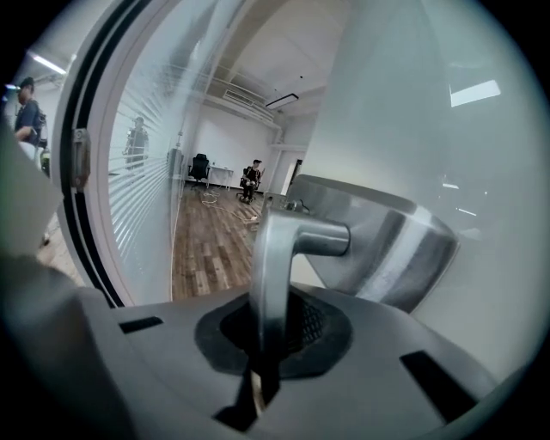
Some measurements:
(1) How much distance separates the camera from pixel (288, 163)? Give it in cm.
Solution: approx. 473.7 cm
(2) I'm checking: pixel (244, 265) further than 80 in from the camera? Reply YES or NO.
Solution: NO
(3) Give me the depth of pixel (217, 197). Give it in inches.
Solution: approx. 139.0 in
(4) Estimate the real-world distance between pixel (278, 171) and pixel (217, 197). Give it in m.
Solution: approx. 2.750 m
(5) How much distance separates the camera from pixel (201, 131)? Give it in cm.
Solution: approx. 361.2 cm
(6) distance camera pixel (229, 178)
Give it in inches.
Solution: approx. 184.0 in
